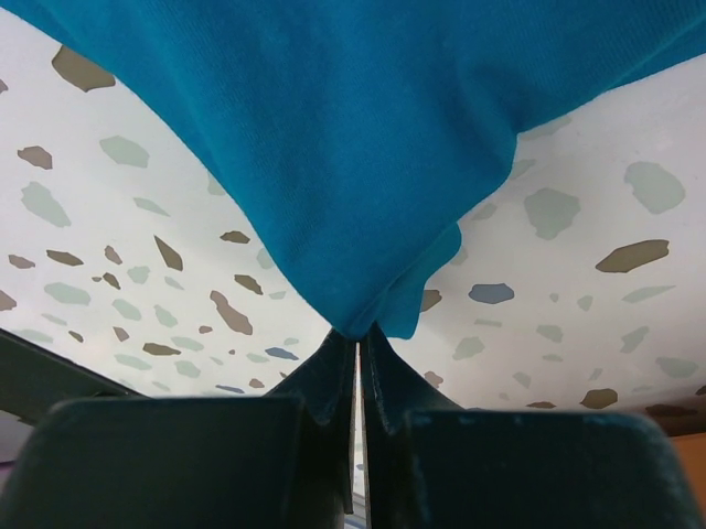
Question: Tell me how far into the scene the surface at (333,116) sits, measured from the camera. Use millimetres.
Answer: 105

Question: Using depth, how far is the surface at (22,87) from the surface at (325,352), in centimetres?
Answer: 11.0

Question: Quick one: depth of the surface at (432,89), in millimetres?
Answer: 98

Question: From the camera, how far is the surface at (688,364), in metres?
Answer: 0.175

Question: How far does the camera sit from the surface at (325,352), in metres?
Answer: 0.107

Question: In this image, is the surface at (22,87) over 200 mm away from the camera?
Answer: nope

